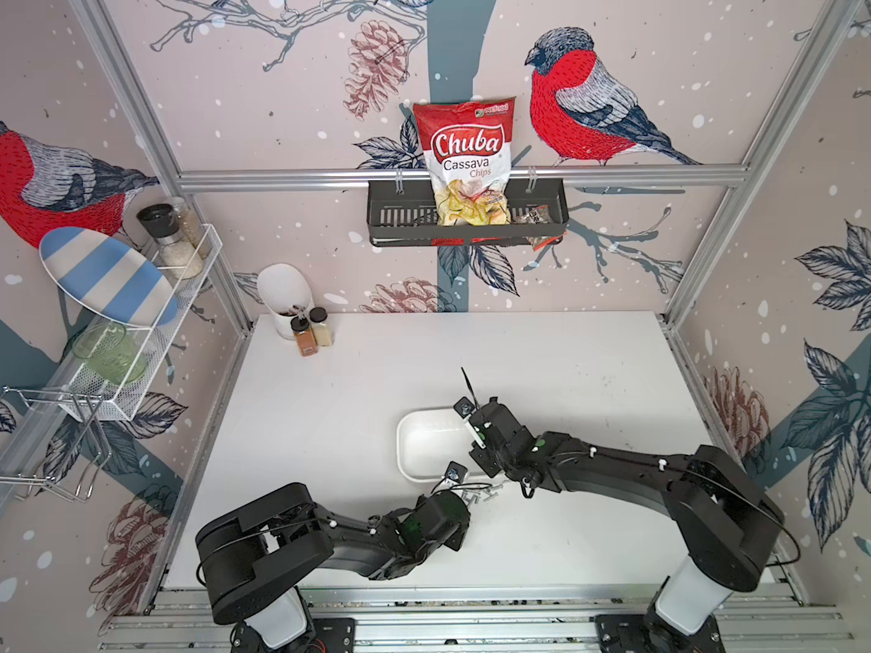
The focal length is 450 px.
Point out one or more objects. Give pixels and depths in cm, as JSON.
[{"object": "white utensil holder cup", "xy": [284, 289], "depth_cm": 112.9}, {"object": "yellow spice bottle", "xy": [320, 325], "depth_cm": 112.1}, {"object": "brown spice bottle", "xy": [307, 344], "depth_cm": 112.9}]
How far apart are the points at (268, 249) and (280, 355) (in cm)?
27.1
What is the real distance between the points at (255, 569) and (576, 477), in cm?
40.1
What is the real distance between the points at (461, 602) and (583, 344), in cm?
70.0
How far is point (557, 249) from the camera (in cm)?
114.7
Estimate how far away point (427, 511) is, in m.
0.688
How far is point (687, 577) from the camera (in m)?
0.555
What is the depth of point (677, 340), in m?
1.250
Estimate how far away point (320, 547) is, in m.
0.463
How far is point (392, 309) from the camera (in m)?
1.263
